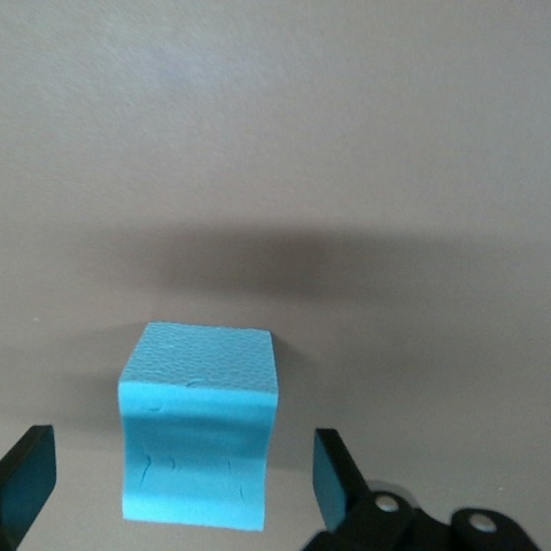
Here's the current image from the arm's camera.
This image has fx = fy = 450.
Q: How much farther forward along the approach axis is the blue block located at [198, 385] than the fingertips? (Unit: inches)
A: ~0.4 inches.
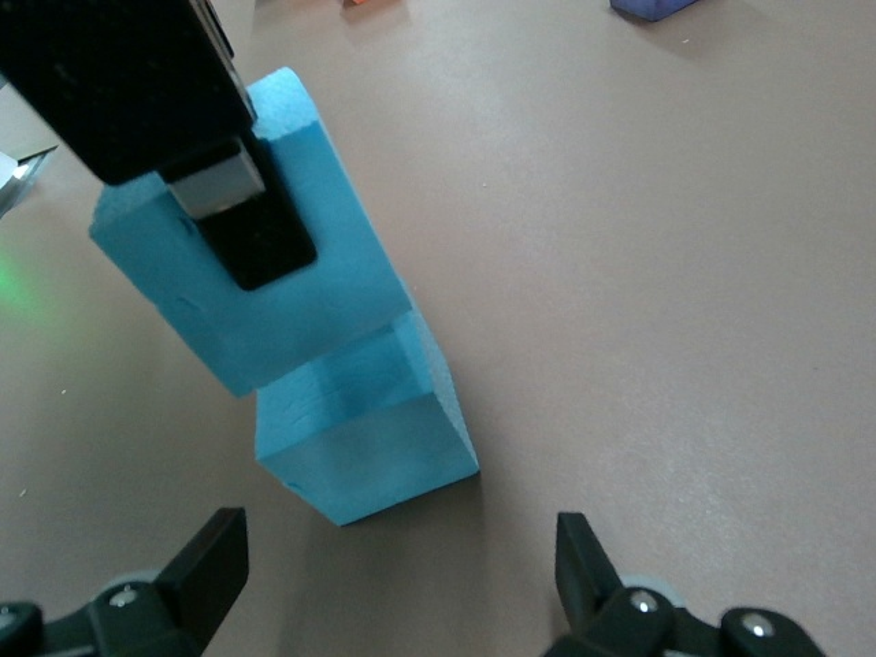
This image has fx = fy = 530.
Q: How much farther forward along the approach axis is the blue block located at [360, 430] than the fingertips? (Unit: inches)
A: ~0.6 inches.
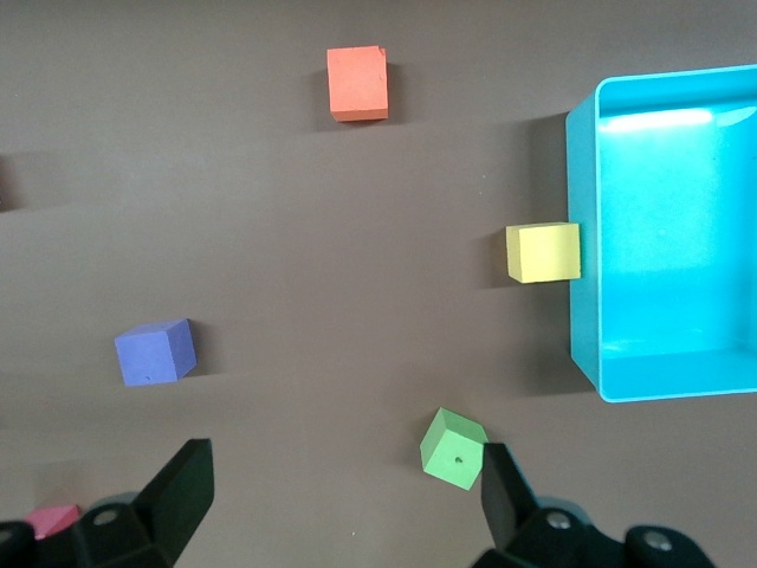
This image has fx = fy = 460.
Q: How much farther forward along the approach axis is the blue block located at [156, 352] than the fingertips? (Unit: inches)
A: ~13.8 inches.
